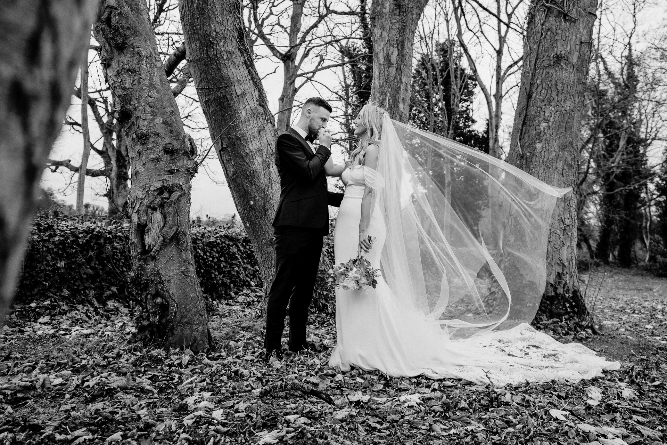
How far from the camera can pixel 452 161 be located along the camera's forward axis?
18.7 feet

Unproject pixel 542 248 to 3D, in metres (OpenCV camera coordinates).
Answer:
(2.63, 0.33, 5.79)

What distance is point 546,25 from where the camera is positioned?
23.4 feet

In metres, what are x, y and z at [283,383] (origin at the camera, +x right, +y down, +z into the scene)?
(-0.42, 1.35, 3.86)

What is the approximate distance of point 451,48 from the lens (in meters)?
14.6

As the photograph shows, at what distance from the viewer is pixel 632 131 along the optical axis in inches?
953

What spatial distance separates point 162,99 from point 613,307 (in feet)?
37.6

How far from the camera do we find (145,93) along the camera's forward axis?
460 cm

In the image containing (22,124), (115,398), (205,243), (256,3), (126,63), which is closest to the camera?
(22,124)

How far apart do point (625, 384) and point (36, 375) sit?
17.4ft

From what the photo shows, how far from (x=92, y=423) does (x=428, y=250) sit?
3719mm

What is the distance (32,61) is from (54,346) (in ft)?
19.5

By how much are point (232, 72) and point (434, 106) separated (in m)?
13.1

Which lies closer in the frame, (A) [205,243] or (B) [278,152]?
(B) [278,152]

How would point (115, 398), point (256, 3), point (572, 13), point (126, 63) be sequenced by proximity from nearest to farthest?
point (115, 398) < point (126, 63) < point (572, 13) < point (256, 3)

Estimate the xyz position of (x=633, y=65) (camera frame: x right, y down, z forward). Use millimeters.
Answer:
(13033, -6822, 20000)

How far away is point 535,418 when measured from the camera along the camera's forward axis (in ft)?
12.0

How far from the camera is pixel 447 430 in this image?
336cm

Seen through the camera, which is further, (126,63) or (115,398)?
(126,63)

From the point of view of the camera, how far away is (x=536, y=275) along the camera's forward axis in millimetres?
5785

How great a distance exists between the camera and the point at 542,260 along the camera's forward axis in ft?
19.0

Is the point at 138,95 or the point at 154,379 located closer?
the point at 154,379

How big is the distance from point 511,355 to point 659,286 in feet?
60.6
